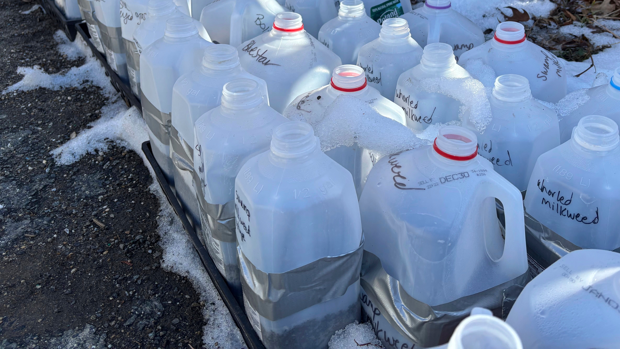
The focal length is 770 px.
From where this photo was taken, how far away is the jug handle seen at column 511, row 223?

969 mm

